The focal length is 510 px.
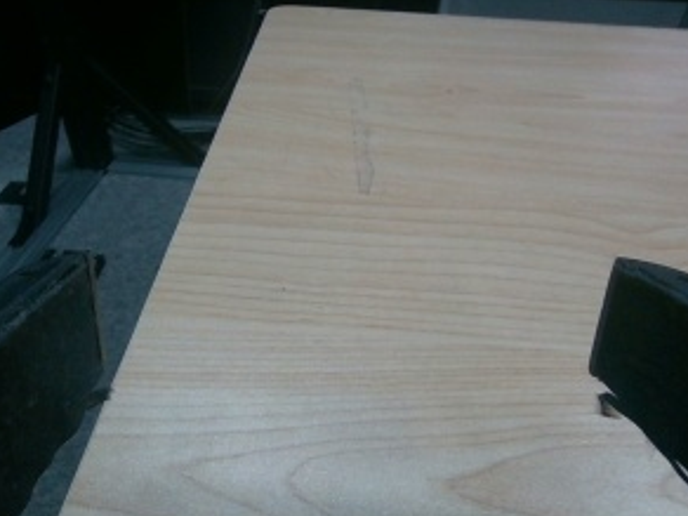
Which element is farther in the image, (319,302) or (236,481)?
(319,302)

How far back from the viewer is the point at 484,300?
0.195 m

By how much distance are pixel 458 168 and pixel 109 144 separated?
1158 millimetres

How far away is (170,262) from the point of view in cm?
19.4

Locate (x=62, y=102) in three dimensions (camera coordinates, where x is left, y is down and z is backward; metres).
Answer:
(0.627, -0.347, -1.076)

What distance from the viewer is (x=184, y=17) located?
1.127 m

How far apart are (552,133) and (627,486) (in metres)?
0.223

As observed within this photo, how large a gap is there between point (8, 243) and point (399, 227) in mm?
1027

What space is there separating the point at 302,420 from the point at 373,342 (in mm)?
38

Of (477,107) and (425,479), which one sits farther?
(477,107)

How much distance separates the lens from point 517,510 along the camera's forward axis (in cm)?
13.5

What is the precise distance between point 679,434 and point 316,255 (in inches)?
5.64

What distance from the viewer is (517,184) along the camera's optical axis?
0.861ft

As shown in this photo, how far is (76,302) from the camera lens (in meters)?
0.078

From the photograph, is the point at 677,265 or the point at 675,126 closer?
the point at 677,265

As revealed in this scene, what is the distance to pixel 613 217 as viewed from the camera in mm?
247

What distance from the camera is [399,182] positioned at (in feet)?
0.834

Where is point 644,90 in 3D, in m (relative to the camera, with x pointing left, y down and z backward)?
(-0.214, -0.120, -0.384)

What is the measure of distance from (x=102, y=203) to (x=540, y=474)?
1165mm

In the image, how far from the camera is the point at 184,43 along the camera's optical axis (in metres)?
1.164

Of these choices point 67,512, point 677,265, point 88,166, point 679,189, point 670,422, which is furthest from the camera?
point 88,166

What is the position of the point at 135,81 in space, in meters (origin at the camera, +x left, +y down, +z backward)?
(0.518, -0.440, -1.219)

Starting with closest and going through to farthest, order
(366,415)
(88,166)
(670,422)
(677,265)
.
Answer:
(670,422), (366,415), (677,265), (88,166)
